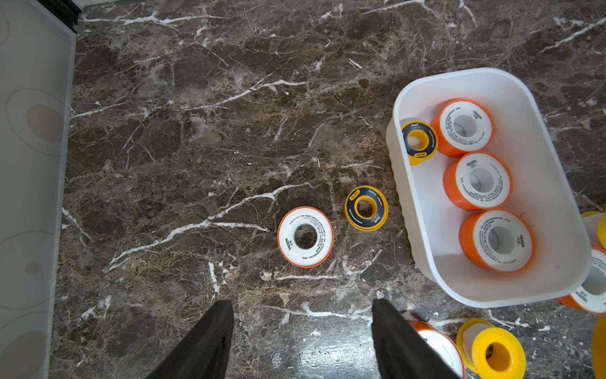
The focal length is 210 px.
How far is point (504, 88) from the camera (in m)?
0.264
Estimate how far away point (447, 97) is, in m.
0.297
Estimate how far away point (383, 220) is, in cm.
27.5
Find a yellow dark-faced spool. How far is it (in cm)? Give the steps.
Location: (367, 224)
Endpoints: (344, 208), (388, 208)
Size in the image = 388 - 344 = 44 px
True size ≈ 5.7 cm
Depth = focal length · true size / size in the image = 210 · 5.7 / 44 = 27.2 cm
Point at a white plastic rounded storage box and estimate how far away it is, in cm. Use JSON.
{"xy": [541, 201], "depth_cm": 24.8}
